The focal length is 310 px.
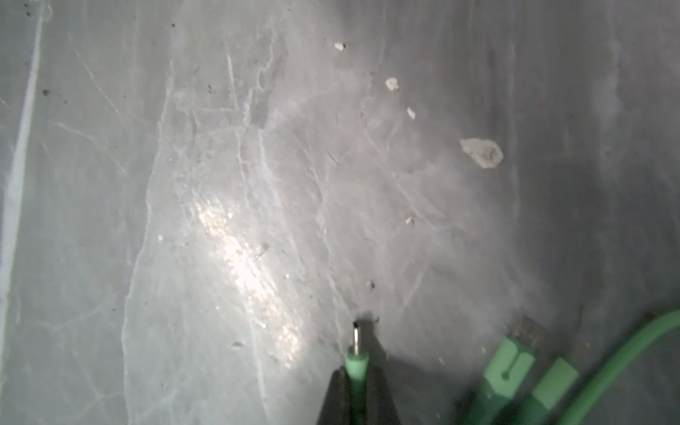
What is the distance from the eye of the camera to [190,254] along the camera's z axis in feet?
0.328

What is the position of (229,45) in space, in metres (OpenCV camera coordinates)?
(-0.036, -0.051, 0.102)

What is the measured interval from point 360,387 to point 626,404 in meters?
0.075

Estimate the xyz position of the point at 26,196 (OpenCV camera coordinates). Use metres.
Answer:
(-0.105, -0.005, 0.106)

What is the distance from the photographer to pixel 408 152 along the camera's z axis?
9.4 cm

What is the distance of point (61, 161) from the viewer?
0.106 metres

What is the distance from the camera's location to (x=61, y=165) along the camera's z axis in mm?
106

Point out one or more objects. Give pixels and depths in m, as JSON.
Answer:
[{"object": "green charging plug", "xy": [356, 359], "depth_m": 0.089}]

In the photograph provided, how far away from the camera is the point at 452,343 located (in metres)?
0.090

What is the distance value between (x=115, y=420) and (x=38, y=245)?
59 mm

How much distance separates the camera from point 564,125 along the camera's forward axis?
9.0cm

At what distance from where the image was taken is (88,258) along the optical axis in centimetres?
10.3

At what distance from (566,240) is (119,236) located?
0.454 ft

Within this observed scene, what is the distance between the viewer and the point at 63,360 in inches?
4.04

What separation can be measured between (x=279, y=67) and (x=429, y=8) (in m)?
0.050
